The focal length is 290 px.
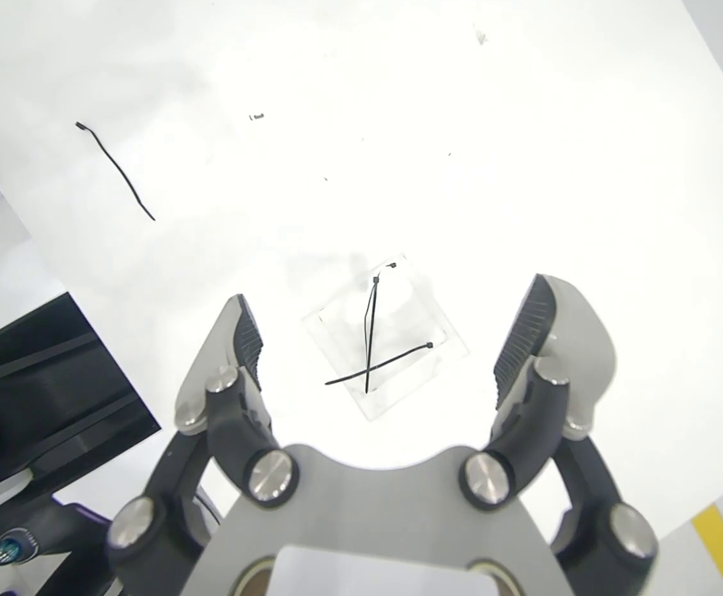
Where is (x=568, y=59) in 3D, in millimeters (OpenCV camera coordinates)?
(184, -212, 222)

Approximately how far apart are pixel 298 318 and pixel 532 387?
0.205m

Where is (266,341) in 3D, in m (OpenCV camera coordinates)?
(-0.080, 0.036, 0.256)

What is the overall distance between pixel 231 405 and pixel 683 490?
40.2 cm

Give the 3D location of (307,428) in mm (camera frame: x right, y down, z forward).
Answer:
(-46, 112, 261)

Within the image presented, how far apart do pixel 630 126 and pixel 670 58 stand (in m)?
0.074

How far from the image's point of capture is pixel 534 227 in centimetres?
23.7

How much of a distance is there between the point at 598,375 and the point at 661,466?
304 millimetres

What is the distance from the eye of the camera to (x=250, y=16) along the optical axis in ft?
0.754

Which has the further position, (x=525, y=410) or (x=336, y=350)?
(x=336, y=350)

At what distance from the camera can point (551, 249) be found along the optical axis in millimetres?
238

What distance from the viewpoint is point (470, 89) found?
8.98 inches

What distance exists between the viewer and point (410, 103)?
0.231 m

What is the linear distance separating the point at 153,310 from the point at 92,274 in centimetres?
5.7

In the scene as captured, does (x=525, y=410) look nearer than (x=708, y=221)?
Yes

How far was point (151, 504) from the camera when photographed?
0.236 ft

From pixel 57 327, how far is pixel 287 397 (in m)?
0.654

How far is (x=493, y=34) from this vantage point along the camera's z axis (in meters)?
0.223

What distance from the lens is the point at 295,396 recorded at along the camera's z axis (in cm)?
25.9

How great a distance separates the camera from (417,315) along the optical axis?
249 millimetres
